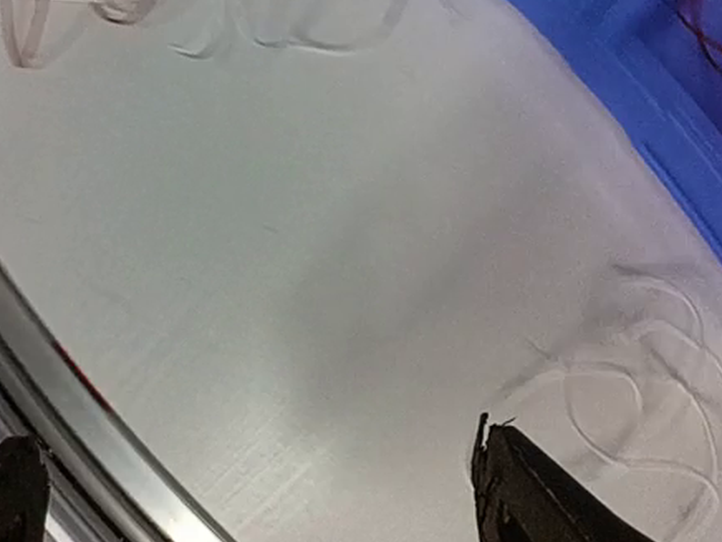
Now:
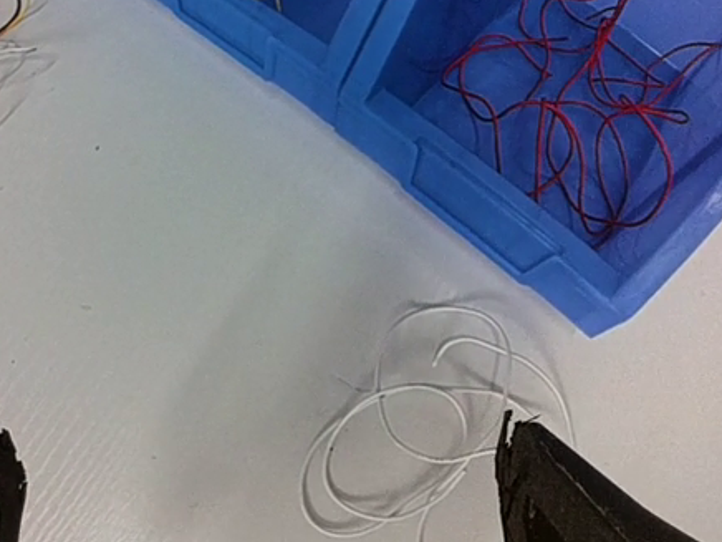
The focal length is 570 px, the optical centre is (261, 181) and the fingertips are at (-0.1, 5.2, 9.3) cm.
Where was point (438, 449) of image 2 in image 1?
[606, 437]
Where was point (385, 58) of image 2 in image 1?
[643, 3]
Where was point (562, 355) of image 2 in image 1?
out of view
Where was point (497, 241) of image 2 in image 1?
[716, 222]
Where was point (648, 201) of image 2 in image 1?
out of view
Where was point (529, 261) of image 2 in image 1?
out of view
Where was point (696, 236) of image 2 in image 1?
out of view
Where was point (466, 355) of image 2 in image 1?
[659, 340]
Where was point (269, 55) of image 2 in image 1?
out of view
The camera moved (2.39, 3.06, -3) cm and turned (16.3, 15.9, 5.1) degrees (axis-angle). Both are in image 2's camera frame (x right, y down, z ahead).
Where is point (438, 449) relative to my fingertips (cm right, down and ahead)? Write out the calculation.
Match in image 1: (606, 437)
Lens distortion: large, but it has little effect on this depth
With the camera's turn undone = (606, 437) rotated by (-16.3, -15.9, -5.1) degrees = (483, 584)
Disparity in y = 584 - 449 = 135 px
Pixels from centre = 584 - 181 = 403 px
Depth = (focal length * move down - pixels from centre * move ahead) / disparity = (570 * 3.06 - 403 * (-3)) / 135 = (1744.2 - (-1209)) / 135 = 2953.2 / 135 = 21.9 cm
Right of the camera: about 7.6 cm
Down from the camera: about 11.5 cm
Offset = (right, down, depth) - fingertips = (7.6, 11.5, 21.9) - (-0.1, 5.2, 9.3) = (7.7, 6.3, 12.6) cm
Would the fingertips close on that exact spot? no
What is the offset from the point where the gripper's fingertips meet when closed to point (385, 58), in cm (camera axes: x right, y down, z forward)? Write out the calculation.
Match in image 1: (643, 3)
Lens distortion: too large to triangulate
Depth by eye: about 21.9 cm
Right of the camera: about 4.9 cm
Down from the camera: about -4.9 cm
Offset = (right, down, depth) - fingertips = (4.9, -4.9, 21.9) - (-0.1, 5.2, 9.3) = (5.0, -10.1, 12.6) cm
Would the fingertips close on that exact spot? no
